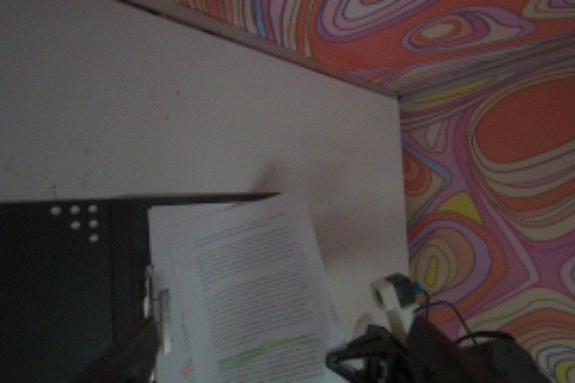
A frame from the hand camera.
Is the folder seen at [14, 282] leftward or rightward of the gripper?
Left
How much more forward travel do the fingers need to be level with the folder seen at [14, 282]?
11.3 cm
